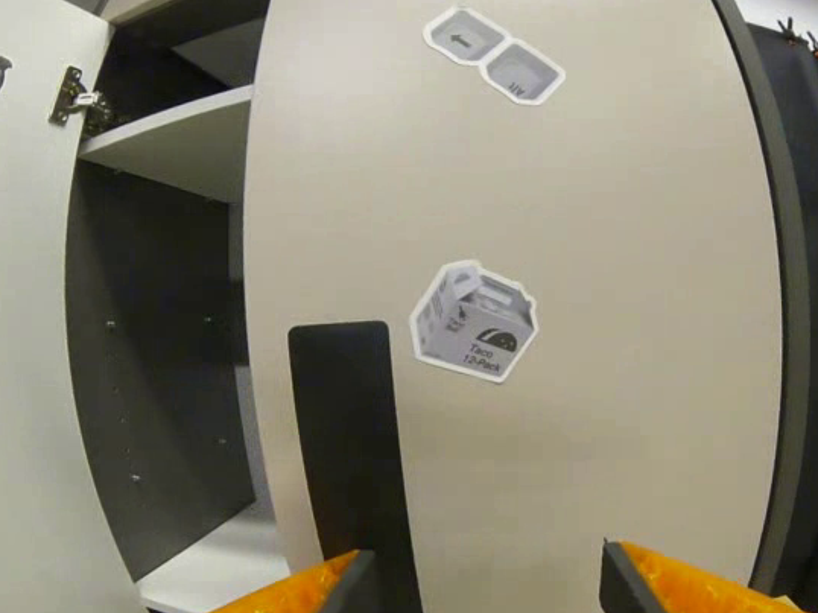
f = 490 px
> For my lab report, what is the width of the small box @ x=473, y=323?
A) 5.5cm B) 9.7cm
A
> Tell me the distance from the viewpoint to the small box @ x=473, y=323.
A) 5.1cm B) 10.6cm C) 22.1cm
C
